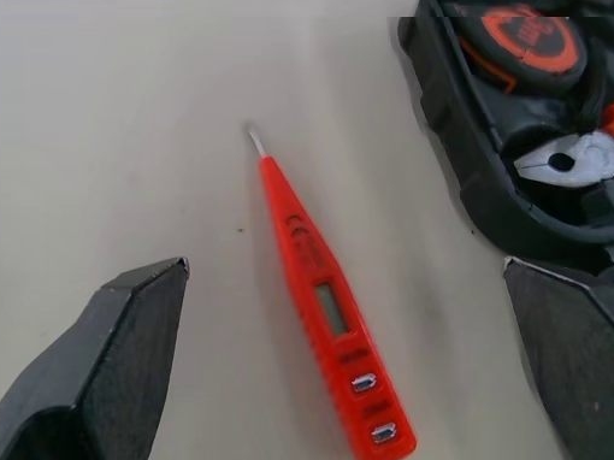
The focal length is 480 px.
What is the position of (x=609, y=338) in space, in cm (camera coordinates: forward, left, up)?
(6.9, -4.4, -1.6)

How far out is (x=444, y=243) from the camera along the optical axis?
16.9cm

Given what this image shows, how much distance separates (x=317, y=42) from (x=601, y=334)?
0.545ft

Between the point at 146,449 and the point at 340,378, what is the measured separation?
0.062 m

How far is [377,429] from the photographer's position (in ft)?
0.399

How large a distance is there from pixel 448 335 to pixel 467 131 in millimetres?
73

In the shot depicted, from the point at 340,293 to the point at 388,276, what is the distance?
2.5cm

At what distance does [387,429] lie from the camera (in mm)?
122

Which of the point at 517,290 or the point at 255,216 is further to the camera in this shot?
the point at 255,216

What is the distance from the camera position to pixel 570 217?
0.168m

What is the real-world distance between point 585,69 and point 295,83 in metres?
0.119

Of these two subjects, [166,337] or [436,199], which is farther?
[436,199]

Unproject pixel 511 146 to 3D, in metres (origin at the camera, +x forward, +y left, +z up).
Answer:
(0.171, -0.073, 0.030)

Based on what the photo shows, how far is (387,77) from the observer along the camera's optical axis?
0.204 m

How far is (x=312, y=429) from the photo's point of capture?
0.127 meters

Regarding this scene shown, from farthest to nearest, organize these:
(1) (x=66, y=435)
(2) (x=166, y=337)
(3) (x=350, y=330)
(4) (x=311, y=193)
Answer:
(4) (x=311, y=193)
(3) (x=350, y=330)
(2) (x=166, y=337)
(1) (x=66, y=435)

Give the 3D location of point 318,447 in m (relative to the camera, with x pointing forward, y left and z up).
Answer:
(0.125, -0.003, -0.058)

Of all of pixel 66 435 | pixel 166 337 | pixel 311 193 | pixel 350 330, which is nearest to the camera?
pixel 66 435

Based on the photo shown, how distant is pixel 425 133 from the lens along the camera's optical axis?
19.5 centimetres

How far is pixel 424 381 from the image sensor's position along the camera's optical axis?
0.139 m

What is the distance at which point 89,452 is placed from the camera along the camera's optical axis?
0.060m

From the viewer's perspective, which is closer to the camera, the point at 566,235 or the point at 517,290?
the point at 517,290

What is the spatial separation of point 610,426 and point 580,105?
0.157m
